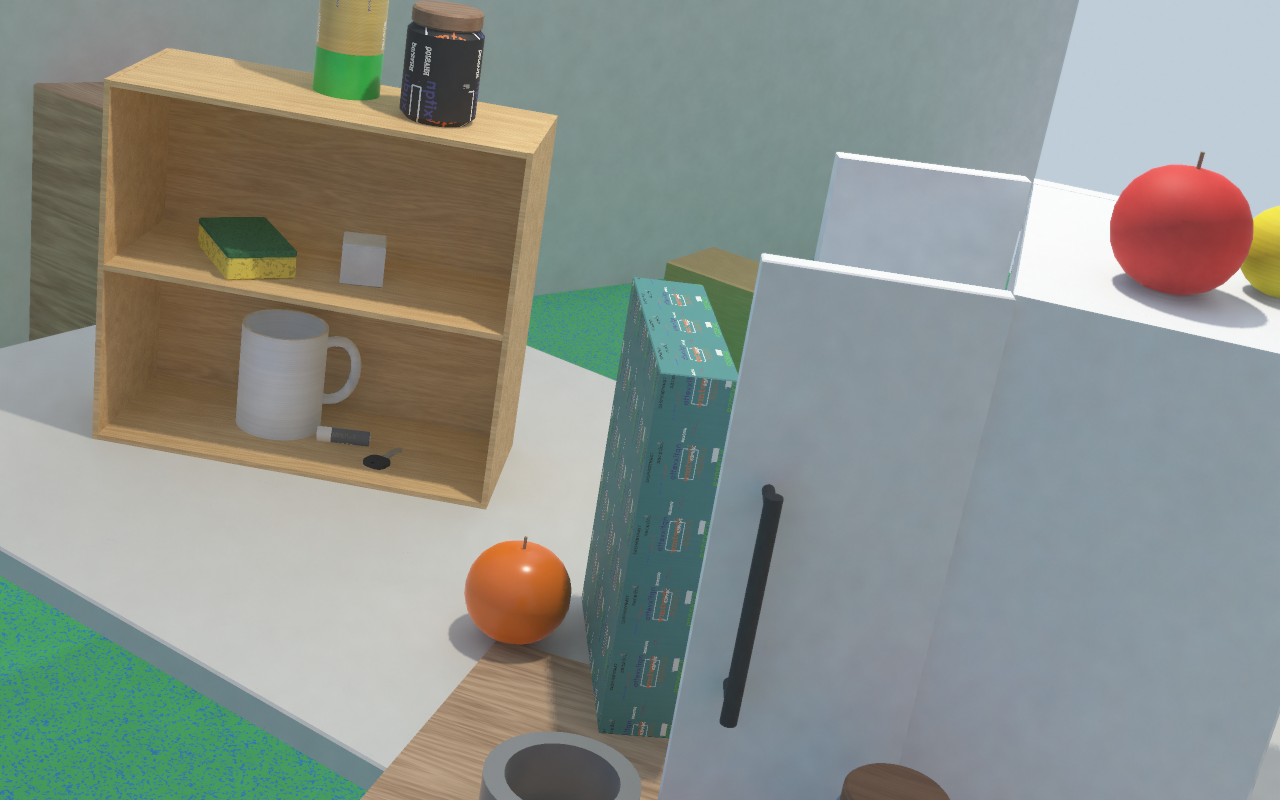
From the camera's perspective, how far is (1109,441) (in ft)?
3.183

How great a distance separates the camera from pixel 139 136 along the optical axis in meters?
1.514

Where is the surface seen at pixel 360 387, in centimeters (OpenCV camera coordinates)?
(-27.8, -1.2, 166.8)

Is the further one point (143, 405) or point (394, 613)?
point (143, 405)

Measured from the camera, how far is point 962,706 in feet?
3.447

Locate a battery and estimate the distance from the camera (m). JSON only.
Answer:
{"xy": [343, 436], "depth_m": 1.598}

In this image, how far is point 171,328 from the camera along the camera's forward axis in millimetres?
1663

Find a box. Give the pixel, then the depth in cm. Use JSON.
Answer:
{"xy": [655, 503], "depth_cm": 115.5}

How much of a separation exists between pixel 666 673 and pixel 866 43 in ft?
14.453

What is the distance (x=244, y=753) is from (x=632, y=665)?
1.580 m

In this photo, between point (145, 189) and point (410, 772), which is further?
point (145, 189)

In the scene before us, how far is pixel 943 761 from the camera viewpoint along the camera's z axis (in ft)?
3.500

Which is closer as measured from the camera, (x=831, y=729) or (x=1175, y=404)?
(x=1175, y=404)

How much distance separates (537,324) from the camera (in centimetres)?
459.9

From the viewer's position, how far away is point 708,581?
3.352ft

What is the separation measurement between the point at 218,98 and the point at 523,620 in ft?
1.703

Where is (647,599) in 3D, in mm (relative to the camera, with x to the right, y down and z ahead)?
(5, 141, 1184)

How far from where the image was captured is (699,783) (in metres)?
1.077

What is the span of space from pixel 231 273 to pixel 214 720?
4.542 ft
